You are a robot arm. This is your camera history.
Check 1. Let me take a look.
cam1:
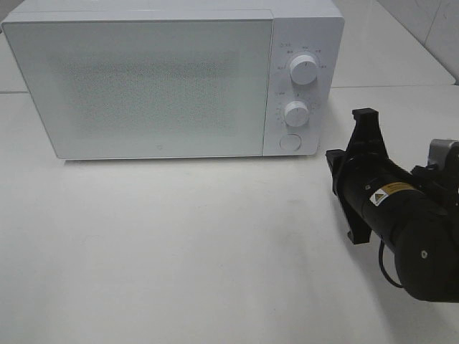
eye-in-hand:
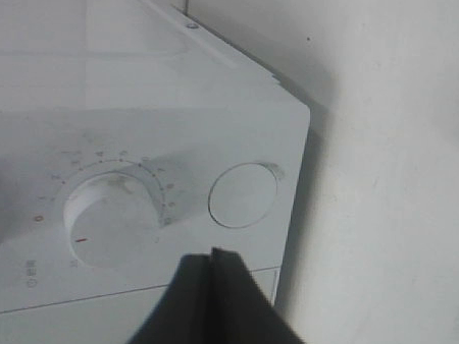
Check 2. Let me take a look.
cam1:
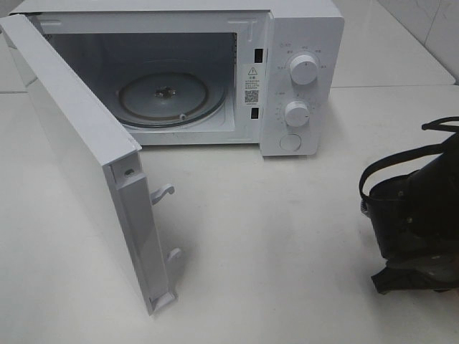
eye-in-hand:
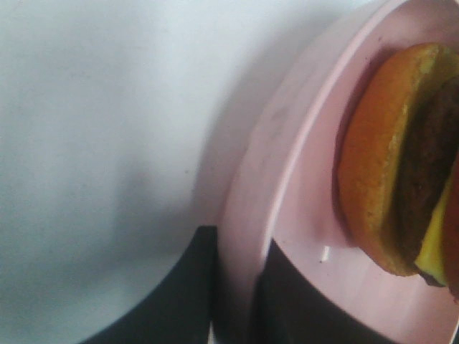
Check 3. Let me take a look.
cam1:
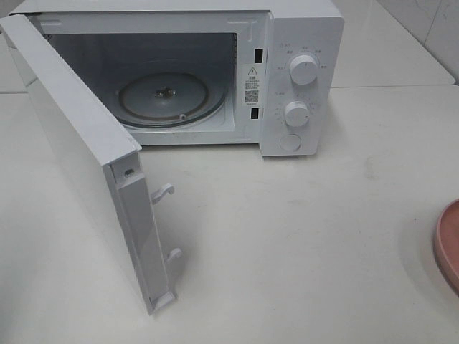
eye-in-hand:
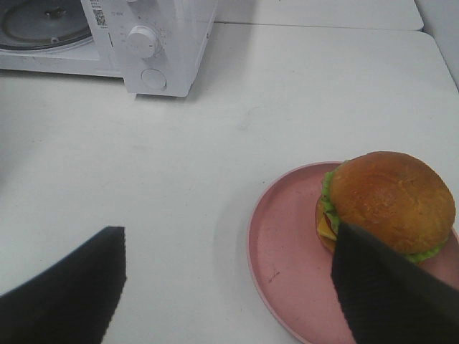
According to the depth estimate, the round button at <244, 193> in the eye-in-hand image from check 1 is 24.0 cm from the camera.
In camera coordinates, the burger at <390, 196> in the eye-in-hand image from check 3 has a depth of 30.8 cm.
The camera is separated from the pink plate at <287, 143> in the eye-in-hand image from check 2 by 8.4 cm.
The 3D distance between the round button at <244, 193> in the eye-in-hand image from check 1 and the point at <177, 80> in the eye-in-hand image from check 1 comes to 6.2 cm.
